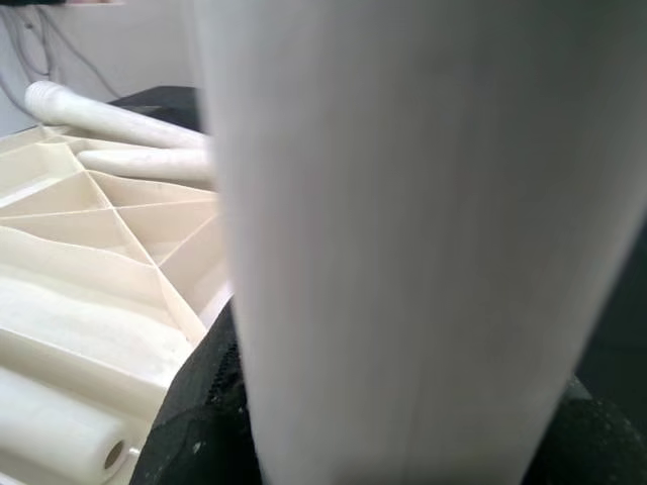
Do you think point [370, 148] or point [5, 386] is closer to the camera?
Of point [370, 148] and point [5, 386], nearest the camera position is point [370, 148].
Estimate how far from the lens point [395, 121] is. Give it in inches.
Looking through the camera, point [395, 121] is about 1.7 inches away.
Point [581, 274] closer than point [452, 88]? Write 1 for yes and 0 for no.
0
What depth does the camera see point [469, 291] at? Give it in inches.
The camera's distance to point [469, 291] comes out to 2.0 inches.
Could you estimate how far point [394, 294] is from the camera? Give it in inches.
From the viewpoint of this photo, point [394, 294] is 2.0 inches away.
